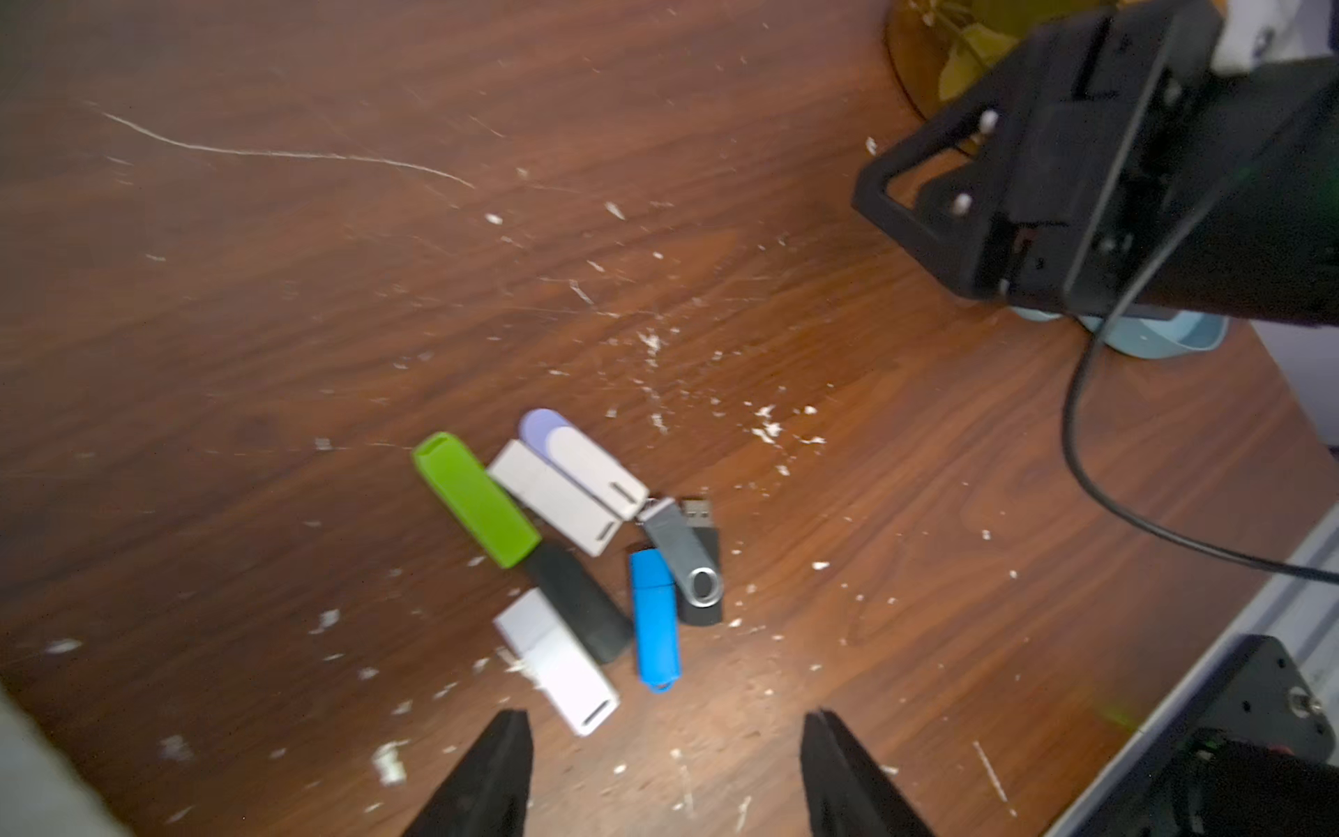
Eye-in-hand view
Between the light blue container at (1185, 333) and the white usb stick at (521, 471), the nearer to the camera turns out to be the white usb stick.
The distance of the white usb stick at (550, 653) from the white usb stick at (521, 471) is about 70 mm.
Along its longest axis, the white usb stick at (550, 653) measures 57 mm.
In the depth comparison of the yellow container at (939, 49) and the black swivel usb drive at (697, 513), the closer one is the black swivel usb drive.
